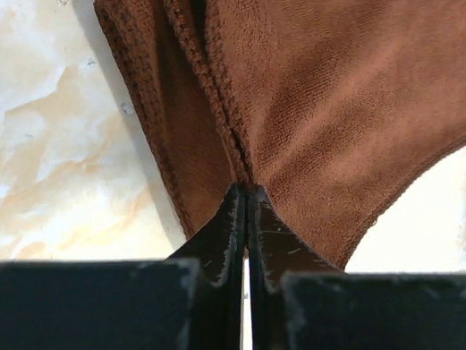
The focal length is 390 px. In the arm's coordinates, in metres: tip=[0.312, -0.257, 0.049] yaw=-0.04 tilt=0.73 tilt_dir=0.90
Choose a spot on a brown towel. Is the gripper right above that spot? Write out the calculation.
Brown towel: at (326, 51)
Going straight down, the gripper lands at: (232, 182)
Offset right in the image: about 0.054 m
Offset up in the image: about 0.051 m
Image right, in the arm's axes = (cos(yaw), sin(yaw)) = (cos(-0.04), sin(-0.04)) = (0.999, -0.040)
Image up, in the arm's axes = (-sin(yaw), cos(yaw)) = (0.040, 0.999)
Move = offset right * image right + offset up * image up = 0.054 * (0.999, -0.040) + 0.051 * (0.040, 0.999) = (0.056, 0.049) m
New position = tip + move = (0.312, -0.257) + (0.056, 0.049) = (0.368, -0.208) m
Length of the move = sqrt(0.056^2 + 0.049^2) = 0.074 m
Lined up (within 0.02 m)? 0.074 >= 0.02, so no
